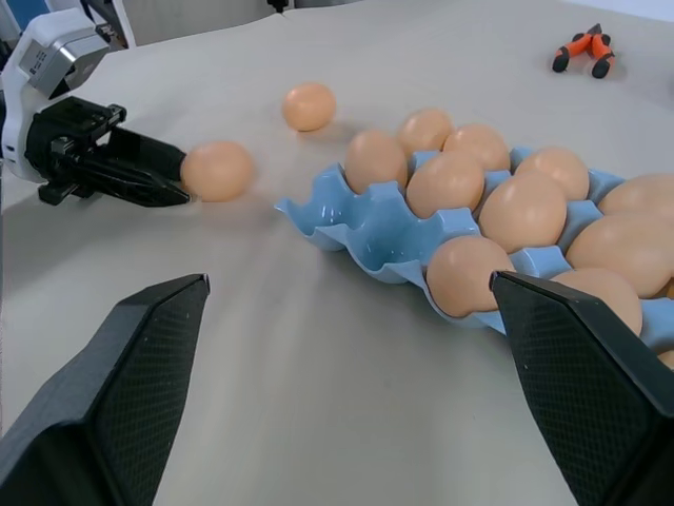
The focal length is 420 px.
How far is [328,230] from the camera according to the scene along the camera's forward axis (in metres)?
0.224

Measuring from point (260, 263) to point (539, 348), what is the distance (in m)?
0.196

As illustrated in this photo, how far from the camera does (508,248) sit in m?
0.203

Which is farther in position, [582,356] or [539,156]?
[539,156]

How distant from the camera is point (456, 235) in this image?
0.686ft

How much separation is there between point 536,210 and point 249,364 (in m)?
0.160

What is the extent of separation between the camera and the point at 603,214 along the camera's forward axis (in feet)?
0.708

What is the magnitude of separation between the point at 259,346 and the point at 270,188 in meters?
0.139

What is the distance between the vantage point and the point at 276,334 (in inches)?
8.62

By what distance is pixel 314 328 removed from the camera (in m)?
0.221

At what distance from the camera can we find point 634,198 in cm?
20.8

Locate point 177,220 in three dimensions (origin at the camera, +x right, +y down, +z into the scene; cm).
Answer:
(-10.8, -2.2, 29.1)

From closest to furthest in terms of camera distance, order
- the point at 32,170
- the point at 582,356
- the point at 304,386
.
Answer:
the point at 582,356 < the point at 304,386 < the point at 32,170

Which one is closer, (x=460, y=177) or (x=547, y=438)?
(x=547, y=438)

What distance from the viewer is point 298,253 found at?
263 millimetres

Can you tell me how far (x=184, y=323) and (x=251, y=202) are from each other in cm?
22.3

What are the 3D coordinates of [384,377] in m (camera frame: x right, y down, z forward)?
(0.025, 0.059, 0.197)

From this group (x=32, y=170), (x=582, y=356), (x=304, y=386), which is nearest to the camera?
(x=582, y=356)

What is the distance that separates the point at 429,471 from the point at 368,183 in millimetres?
158

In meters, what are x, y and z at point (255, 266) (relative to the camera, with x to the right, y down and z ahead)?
(-0.047, 0.008, 0.256)

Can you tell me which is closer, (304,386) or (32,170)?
(304,386)

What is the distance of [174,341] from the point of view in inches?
3.14
